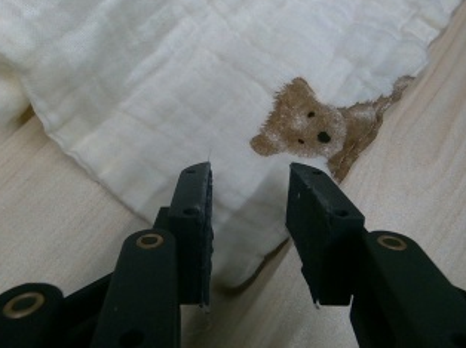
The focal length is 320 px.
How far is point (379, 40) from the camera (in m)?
0.144
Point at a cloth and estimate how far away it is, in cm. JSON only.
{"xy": [152, 71], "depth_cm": 13.0}
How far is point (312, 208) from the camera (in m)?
0.079
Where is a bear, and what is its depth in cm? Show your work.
Pixel: (310, 129)
Endpoints: (285, 84), (373, 139)
Size in the image = √((373 - 285)² + (139 - 84)²) = 104 px
Physical size ≈ 4.1 cm
Distance = focal length × physical size / size in the image = 320 × 4.1 / 104 = 12.6 cm
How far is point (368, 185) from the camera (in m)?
0.122
